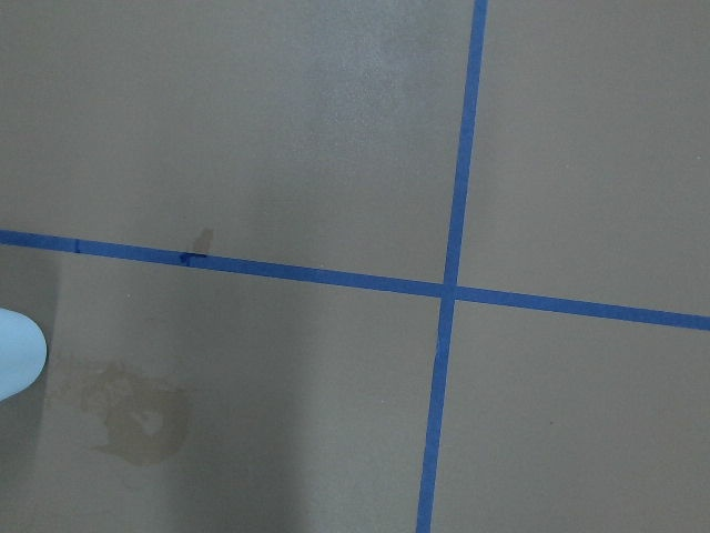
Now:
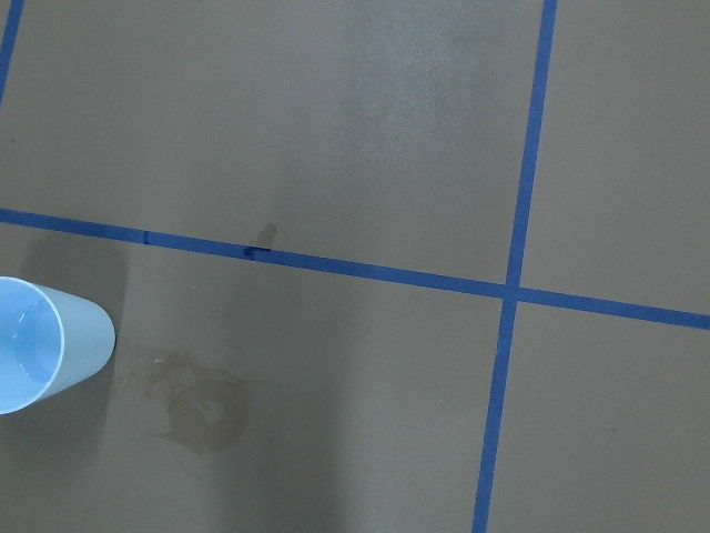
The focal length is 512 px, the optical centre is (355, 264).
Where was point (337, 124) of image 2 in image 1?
[273, 127]
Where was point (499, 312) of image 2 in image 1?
[438, 311]
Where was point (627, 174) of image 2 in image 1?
[558, 173]
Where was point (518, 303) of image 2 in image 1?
[456, 302]
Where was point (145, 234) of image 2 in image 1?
[76, 243]
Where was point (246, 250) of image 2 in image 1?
[183, 256]
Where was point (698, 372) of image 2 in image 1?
[629, 363]
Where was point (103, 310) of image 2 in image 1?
[33, 322]
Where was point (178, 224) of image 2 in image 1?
[110, 232]
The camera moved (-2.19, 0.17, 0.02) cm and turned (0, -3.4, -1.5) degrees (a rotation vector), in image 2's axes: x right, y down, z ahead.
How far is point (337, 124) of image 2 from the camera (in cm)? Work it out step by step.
In image 1: (273, 127)
Lens distortion: small
Corrected for the turn = (273, 127) rotated by (0, 3.4, 1.5) degrees = (307, 126)
Disparity in x = 307 − 337 = -30 px
Pixels from centre = 307 − 355 = -48 px
Depth = (focal length × move right − pixels from centre × move ahead) / disparity = (512 × (-2.19) − (-48) × 0.02) / (-30) = (-1121.28 − (-0.96)) / (-30) = -1120.32 / (-30) = 37.3 cm
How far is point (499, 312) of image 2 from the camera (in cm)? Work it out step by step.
In image 1: (438, 311)
Lens distortion: small
Corrected for the turn = (438, 311) rotated by (0, 3.4, 1.5) degrees = (468, 314)
Disparity in x = 468 − 499 = -31 px
Pixels from centre = 468 − 355 = 113 px
Depth = (focal length × move right − pixels from centre × move ahead) / disparity = (512 × (-2.19) − 113 × 0.02) / (-31) = (-1121.28 − 2.26) / (-31) = -1123.54 / (-31) = 36.2 cm
